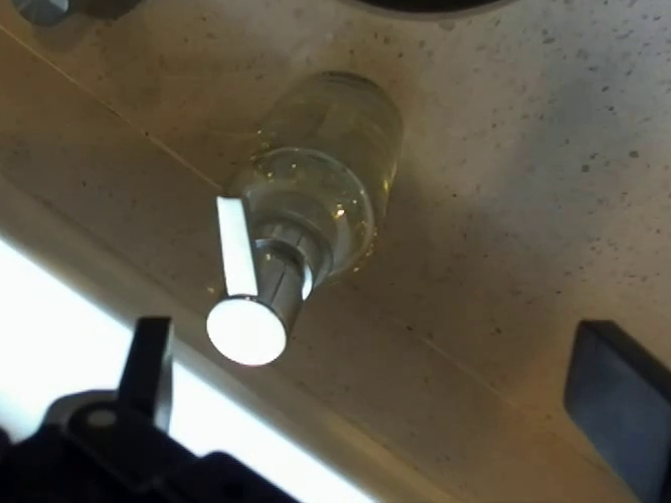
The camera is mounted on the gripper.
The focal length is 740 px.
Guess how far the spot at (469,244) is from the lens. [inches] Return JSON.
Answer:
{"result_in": 17.2}
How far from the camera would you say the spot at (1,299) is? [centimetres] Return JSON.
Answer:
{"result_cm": 28.9}
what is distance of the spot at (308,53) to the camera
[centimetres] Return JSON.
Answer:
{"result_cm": 39.5}
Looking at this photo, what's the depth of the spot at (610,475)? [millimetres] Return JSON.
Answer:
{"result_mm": 499}
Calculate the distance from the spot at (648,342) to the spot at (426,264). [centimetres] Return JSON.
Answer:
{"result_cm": 13.1}
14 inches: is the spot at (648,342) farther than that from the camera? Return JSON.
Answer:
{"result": true}
